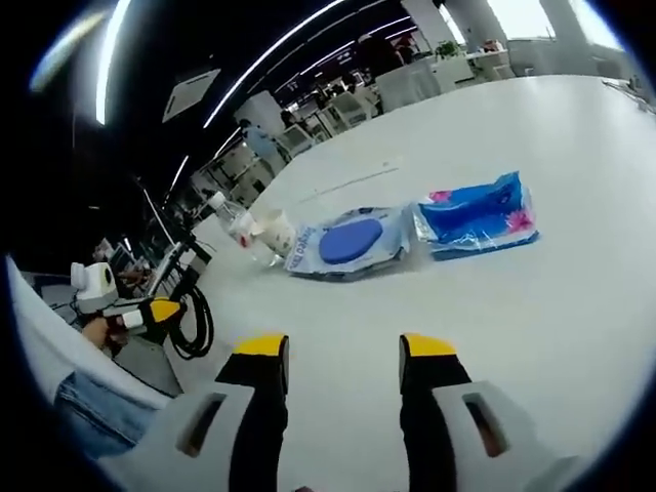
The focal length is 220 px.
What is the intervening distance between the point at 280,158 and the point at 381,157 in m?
3.509

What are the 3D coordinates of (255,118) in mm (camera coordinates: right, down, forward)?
(-2215, -3235, 4816)

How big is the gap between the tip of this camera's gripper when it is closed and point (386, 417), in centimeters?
9.5

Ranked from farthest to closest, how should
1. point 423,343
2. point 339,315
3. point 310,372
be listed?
point 339,315 > point 310,372 > point 423,343

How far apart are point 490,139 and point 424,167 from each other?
15.2 centimetres

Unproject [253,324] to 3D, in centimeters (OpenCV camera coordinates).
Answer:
(-14.0, 14.0, 31.8)

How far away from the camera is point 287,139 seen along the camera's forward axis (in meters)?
2.937

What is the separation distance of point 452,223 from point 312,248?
228 millimetres

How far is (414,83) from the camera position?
1.131m

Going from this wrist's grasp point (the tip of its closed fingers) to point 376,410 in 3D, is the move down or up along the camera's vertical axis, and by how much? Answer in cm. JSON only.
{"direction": "down", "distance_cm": 9.0}

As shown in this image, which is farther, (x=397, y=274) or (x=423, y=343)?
(x=397, y=274)

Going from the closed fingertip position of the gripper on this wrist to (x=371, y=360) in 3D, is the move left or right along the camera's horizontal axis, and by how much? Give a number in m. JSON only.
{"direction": "right", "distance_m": 0.019}

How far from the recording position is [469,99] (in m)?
0.496

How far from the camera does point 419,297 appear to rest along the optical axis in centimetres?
20.0

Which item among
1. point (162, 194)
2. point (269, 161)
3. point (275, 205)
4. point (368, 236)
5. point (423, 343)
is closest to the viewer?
point (423, 343)

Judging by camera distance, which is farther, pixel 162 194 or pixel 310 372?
pixel 162 194

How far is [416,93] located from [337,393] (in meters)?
1.610

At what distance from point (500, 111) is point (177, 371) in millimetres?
1029

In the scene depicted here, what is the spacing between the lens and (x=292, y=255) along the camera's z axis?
14.27 inches

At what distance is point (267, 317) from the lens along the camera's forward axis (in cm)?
31.5

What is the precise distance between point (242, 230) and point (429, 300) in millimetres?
325

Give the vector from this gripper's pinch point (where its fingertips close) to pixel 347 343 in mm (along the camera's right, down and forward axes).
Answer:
(-2, 53, 80)

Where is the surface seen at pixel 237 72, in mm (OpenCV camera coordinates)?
(-2016, -3326, 2973)

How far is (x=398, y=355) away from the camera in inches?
6.69

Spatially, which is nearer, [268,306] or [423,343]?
[423,343]

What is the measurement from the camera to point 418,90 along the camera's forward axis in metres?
1.146

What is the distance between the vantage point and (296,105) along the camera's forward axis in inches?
123.05
